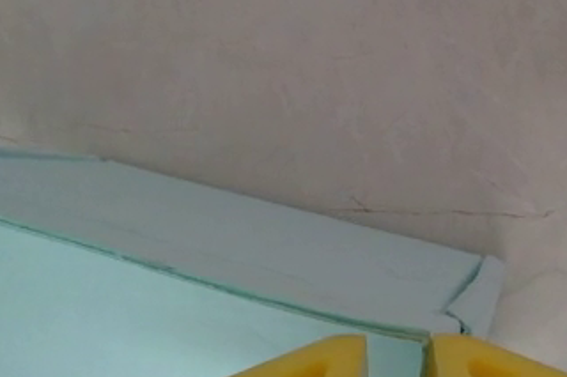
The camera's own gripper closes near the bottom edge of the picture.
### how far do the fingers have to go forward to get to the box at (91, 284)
The box at (91, 284) is 1.6 in ahead.

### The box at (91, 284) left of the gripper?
Yep

